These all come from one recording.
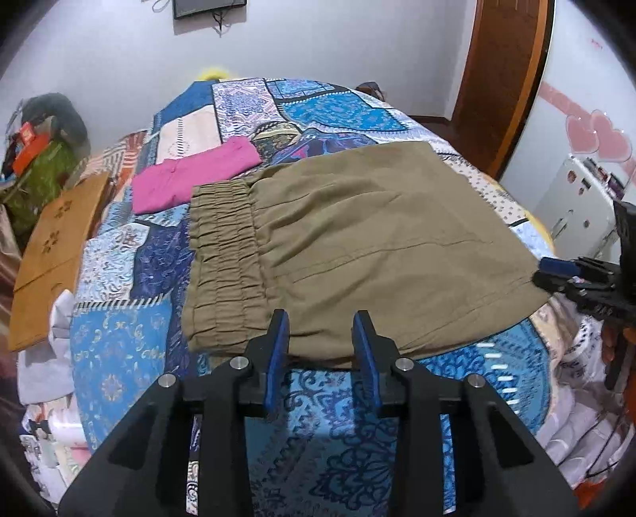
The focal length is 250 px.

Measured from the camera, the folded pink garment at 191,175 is 40.2 cm away.
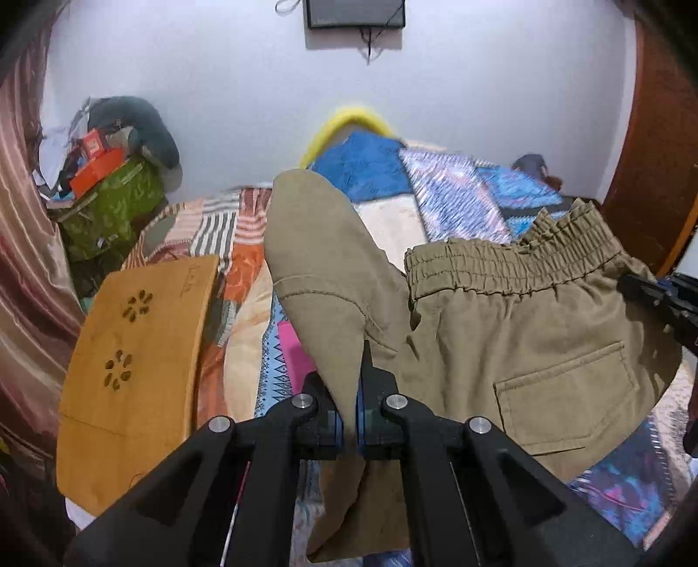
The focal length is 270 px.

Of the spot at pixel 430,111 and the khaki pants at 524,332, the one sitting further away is the spot at pixel 430,111.
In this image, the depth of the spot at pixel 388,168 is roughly 45.9 cm.
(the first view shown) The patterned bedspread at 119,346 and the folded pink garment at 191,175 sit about 33.6 cm from each other.
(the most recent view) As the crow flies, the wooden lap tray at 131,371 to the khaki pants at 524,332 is 49.2 cm.
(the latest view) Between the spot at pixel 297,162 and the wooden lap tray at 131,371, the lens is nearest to the wooden lap tray at 131,371.
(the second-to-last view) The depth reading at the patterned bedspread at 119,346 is 18.1 cm.
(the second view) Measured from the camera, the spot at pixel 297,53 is 81.5 cm away.
